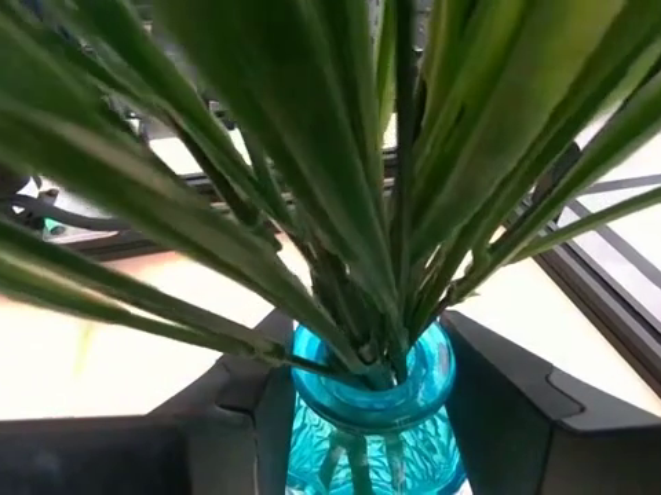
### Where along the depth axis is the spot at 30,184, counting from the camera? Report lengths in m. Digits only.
0.289

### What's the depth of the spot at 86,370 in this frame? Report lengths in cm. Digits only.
24.0

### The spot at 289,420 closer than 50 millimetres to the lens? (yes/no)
no

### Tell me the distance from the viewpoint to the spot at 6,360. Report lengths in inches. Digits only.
9.7

